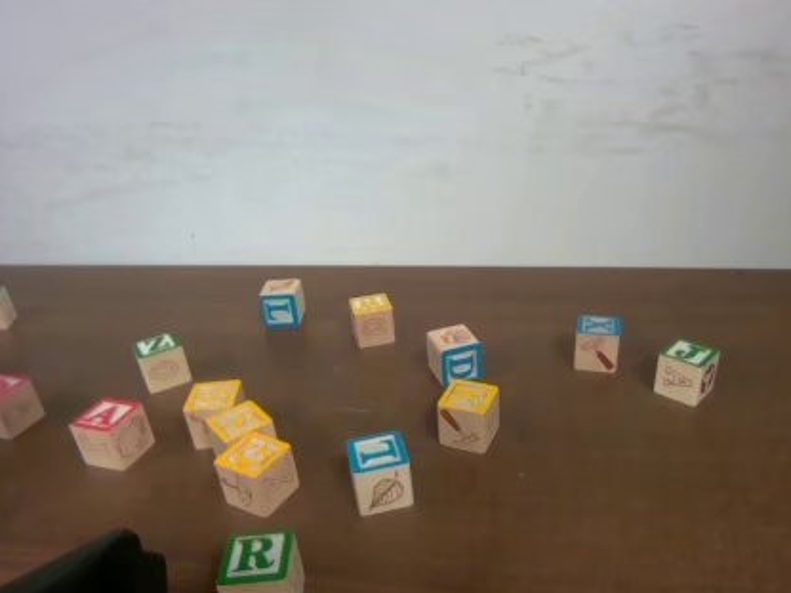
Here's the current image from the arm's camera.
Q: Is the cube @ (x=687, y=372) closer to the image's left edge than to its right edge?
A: no
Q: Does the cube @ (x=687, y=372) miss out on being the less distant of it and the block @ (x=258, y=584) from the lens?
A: yes
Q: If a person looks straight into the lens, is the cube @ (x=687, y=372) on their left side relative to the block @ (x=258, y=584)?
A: yes
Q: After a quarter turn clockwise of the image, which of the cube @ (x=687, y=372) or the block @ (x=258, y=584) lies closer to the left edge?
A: the block
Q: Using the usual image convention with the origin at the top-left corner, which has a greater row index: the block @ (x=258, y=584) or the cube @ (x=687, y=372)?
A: the block
